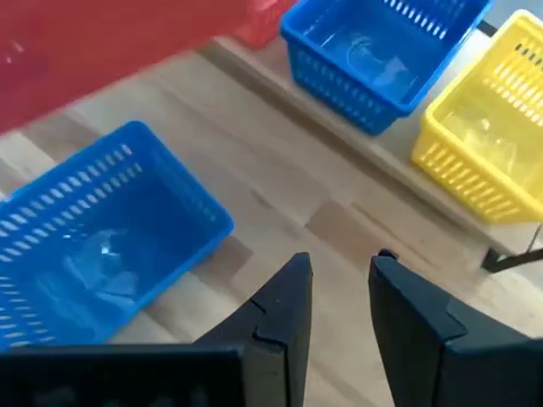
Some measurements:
What's the camera's distance to the shelf at pixel <375, 157>? Roughly is fine. Don't use digits.

Three hundred four millimetres.

Need depth of the spot at <362, 176> from the camera. Roughly is fine. Don't use digits.

Three hundred forty-one millimetres.

Length of the straight line joining the shelf at pixel <375, 157> and the spot at <431, 347>? Roughly is fine. Don't use digits.

Two hundred fifty-seven millimetres.

How far does the spot at <68, 120> lie from the point of view of this shot? Roughly is fine. Don't use digits.

Three hundred thirty-six millimetres.

Please report how much more distance separates the camera from the spot at <292, 158> than from the spot at <257, 309>. Roughly is fine. Don't use digits.

Two hundred seventy-two millimetres.

Guess how far the spot at <431, 347> is from the lens. Roughly is fine. Don't use digits.

Sixty-three millimetres.

Estimate, in the real 3D scene, the distance from the spot at <68, 120> to the spot at <335, 218>. Roughly is fine. Don't use digits.

Two hundred forty-eight millimetres.

